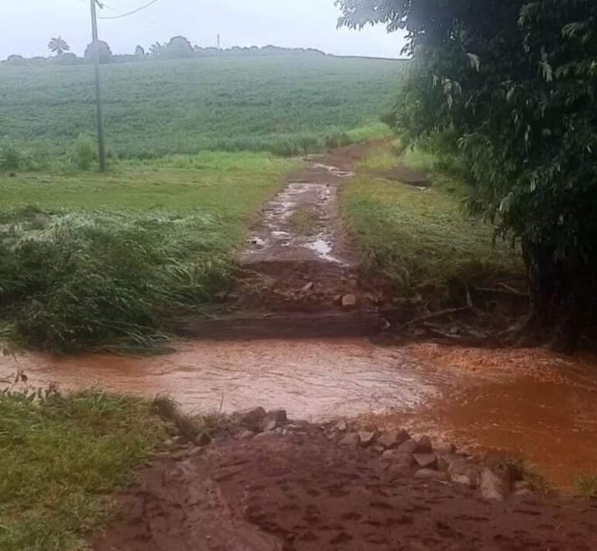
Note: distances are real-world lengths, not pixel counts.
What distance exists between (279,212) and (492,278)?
5981mm

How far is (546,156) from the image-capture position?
28.0 ft

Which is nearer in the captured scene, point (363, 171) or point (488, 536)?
point (488, 536)

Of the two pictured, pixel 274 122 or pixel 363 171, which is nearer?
pixel 363 171

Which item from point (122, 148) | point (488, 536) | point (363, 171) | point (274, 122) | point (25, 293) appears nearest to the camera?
point (488, 536)

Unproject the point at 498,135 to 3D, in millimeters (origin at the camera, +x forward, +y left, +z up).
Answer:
(8859, -2209, 1548)

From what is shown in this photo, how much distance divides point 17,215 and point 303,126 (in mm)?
21532

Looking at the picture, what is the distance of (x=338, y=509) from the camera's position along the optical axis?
566cm

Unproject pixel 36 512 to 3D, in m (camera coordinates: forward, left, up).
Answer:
(5.41, 1.77, -1.60)

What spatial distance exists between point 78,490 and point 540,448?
4.43m

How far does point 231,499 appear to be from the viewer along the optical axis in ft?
19.1

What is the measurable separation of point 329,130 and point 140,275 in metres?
22.3

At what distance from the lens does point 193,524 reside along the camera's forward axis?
5.49m

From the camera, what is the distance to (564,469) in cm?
720

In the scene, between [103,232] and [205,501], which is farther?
[103,232]

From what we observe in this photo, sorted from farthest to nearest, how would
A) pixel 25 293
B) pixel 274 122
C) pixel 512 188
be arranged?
pixel 274 122
pixel 25 293
pixel 512 188

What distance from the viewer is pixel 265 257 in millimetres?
12828

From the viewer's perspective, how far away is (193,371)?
1002 cm

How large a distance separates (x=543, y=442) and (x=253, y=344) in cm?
448

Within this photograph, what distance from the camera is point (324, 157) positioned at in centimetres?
2819

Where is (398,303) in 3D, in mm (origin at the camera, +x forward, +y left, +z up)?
(11578, -1452, -398)

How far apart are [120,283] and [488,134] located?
5437 millimetres

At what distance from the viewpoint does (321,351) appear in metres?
10.8
